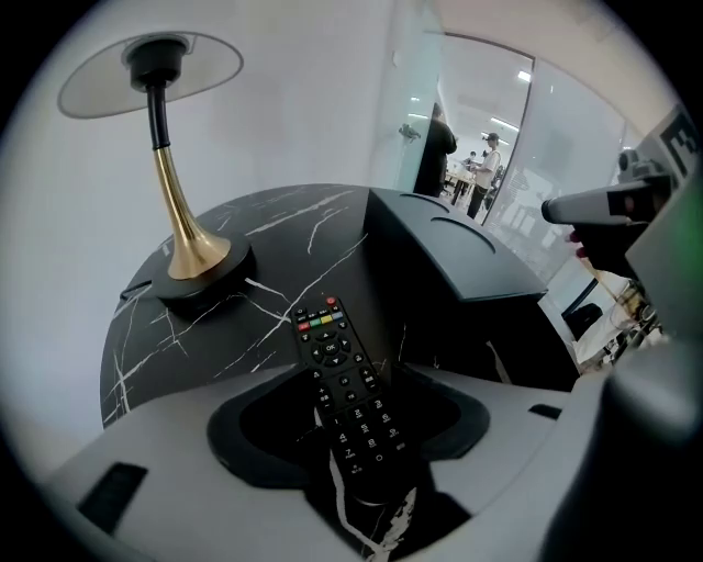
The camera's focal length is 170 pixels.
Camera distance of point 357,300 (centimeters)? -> 17.0 cm.
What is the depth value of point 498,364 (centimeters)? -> 12.5 cm from the camera.
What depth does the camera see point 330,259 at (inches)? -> I'd estimate 8.4 in.
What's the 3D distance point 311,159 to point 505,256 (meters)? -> Around 0.635 m.
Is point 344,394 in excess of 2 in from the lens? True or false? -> true
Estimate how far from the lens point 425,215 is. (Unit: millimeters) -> Depth: 183 mm.
